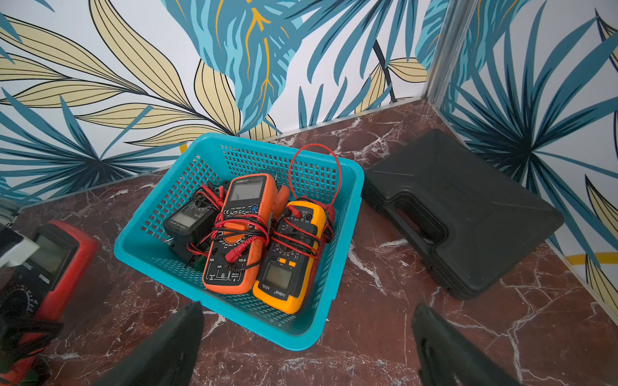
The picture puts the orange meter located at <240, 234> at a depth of 12 inches.
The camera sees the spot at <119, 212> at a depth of 21 inches.
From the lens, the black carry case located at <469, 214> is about 13 inches away.
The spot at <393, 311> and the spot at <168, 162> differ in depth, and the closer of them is the spot at <393, 311>.
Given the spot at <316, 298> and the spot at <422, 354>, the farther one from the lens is the spot at <316, 298>.
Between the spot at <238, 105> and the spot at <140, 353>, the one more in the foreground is the spot at <140, 353>.
